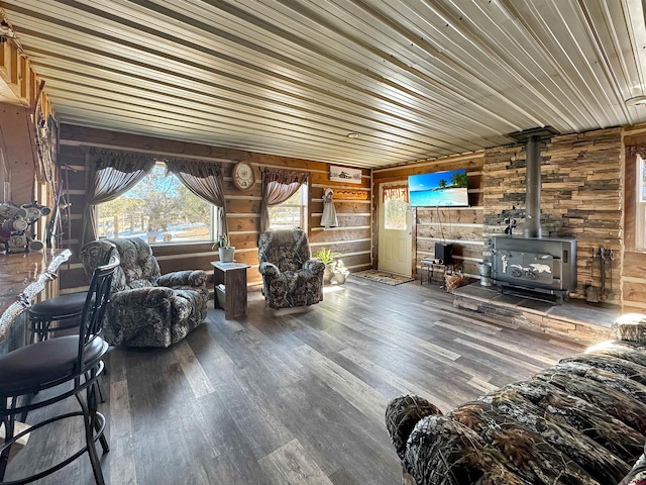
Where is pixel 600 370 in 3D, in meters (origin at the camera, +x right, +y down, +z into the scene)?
(1.47, 0.68, 1.57)

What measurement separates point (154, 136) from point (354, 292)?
151 inches

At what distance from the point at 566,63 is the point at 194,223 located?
4.66 meters

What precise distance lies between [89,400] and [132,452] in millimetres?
395

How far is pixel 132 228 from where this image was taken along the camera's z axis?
4168 mm

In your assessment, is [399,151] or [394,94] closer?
[394,94]

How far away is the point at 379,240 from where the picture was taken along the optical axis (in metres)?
6.88

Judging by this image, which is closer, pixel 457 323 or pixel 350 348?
pixel 350 348

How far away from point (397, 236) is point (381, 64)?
4569 millimetres

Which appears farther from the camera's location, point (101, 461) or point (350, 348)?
point (350, 348)

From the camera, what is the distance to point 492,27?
1.79m

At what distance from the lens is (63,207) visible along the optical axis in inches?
137

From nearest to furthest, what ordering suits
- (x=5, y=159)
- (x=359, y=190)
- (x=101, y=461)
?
(x=101, y=461), (x=5, y=159), (x=359, y=190)

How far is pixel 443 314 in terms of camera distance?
3.98 m

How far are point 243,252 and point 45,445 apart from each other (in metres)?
3.46

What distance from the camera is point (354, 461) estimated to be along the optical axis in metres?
1.62

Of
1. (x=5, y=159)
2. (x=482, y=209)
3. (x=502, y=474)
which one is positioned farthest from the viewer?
(x=482, y=209)

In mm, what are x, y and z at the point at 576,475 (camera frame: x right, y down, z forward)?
(686, 629, 799)

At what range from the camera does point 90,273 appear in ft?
9.81

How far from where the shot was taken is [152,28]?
183cm

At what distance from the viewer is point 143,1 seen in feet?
5.22

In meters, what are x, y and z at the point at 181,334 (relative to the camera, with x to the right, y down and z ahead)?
(-1.47, 0.96, 3.06)

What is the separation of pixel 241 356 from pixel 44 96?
3.00 metres
